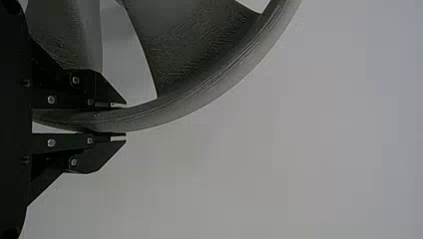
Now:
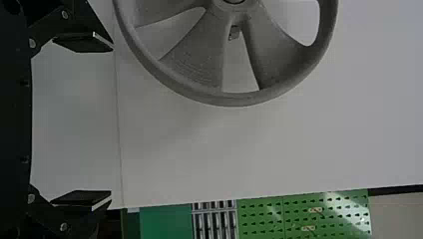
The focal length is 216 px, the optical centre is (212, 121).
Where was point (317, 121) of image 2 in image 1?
[278, 147]
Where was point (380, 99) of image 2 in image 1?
[379, 117]
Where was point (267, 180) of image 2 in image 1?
[200, 225]
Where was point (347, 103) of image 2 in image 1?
[326, 121]
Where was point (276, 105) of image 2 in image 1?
[219, 119]
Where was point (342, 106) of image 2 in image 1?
[318, 125]
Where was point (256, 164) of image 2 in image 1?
[187, 201]
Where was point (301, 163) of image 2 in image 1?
[250, 205]
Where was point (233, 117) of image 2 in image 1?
[159, 133]
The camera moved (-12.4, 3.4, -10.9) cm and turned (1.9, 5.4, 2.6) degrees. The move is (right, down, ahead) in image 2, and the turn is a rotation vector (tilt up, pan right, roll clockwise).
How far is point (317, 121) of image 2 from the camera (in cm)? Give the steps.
Same point in image 1: (278, 147)
Lens distortion: small
Corrected for the turn = (278, 147) rotated by (-1.9, -5.4, -2.6) degrees = (258, 151)
Disparity in x = 258 − 317 = -59 px
Pixels from centre = 258 − 212 = 46 px
Depth = (focal length × move right − pixels from centre × move ahead) / disparity = (216 × (-12.4) − 46 × (-10.9)) / (-59) = (-2678.4 − (-501.4)) / (-59) = -2177 / (-59) = 36.9 cm
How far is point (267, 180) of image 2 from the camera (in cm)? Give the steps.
Same point in image 1: (200, 225)
Lens distortion: small
Corrected for the turn = (200, 225) rotated by (-1.9, -5.4, -2.6) degrees = (184, 236)
Disparity in x = 184 − 267 = -83 px
Pixels from centre = 184 − 212 = -28 px
Depth = (focal length × move right − pixels from centre × move ahead) / disparity = (216 × (-12.4) − (-28) × (-10.9)) / (-83) = (-2678.4 − 305.2) / (-83) = -2983.6 / (-83) = 35.9 cm
